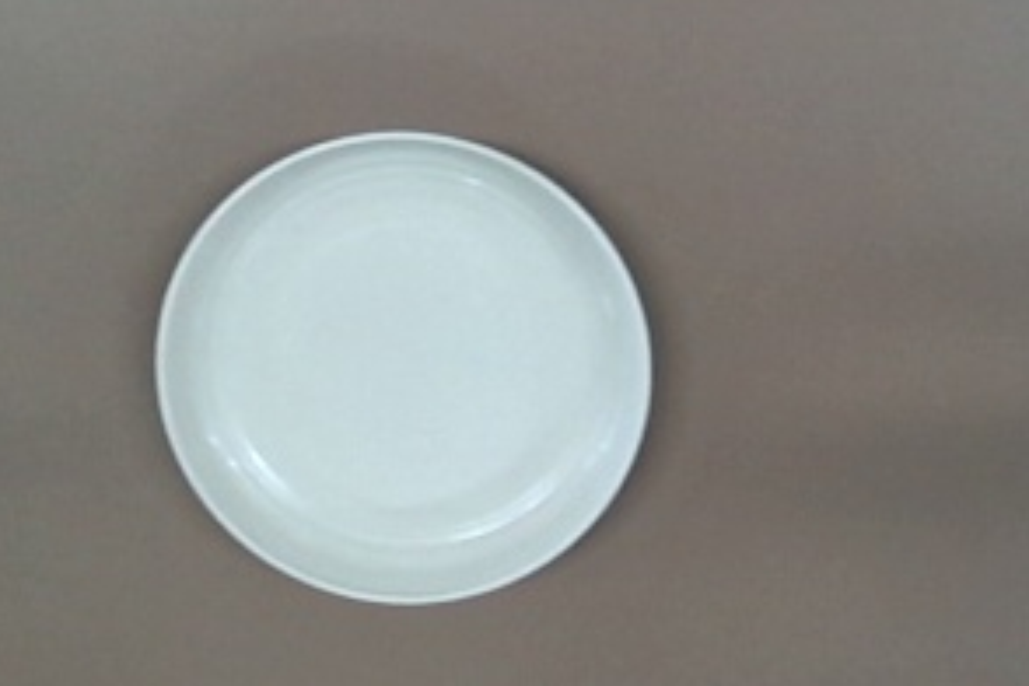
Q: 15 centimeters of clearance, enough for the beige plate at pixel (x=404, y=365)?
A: No
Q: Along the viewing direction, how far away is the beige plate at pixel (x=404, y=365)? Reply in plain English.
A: It's about 56.7 centimeters away.
